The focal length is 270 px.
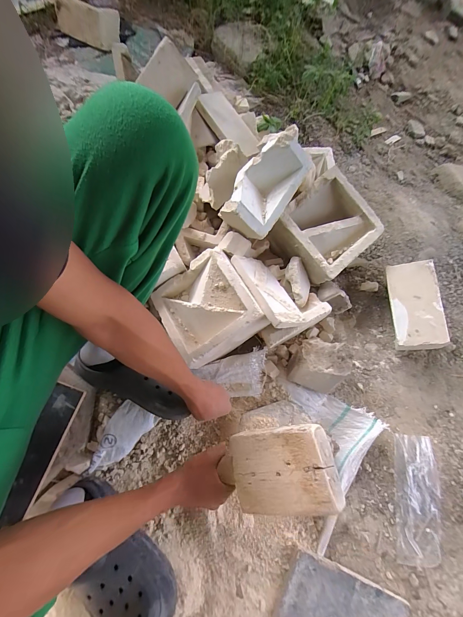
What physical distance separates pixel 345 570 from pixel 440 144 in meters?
1.65

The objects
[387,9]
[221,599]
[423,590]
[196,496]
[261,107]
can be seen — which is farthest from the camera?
[387,9]

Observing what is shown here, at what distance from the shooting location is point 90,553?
0.996 ft

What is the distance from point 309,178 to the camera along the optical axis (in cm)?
73.0

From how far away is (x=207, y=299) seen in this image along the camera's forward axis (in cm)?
59.1

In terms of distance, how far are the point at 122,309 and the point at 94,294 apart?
1.45 inches

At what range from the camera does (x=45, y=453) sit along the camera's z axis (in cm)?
45.3

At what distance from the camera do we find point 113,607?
0.41 meters

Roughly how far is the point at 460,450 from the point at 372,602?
0.35m

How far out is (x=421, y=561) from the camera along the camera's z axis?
546 mm

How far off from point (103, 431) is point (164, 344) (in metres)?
0.32

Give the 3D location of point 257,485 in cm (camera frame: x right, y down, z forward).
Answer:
(3.8, 25.4, 39.0)

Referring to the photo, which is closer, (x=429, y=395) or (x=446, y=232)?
(x=429, y=395)

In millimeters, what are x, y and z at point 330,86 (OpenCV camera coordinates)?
(336, -756, 930)

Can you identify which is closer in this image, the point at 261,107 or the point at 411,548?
the point at 411,548

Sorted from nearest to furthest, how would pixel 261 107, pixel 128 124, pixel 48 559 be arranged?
pixel 128 124, pixel 48 559, pixel 261 107

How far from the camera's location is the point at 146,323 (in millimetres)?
346

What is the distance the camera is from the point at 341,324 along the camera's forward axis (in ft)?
2.35

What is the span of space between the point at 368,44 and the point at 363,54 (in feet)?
0.20

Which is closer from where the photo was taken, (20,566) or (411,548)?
(20,566)

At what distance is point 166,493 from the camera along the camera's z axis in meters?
0.39

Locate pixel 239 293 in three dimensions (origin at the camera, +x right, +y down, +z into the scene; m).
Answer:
(0.017, -0.030, 0.557)

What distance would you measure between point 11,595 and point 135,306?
289mm
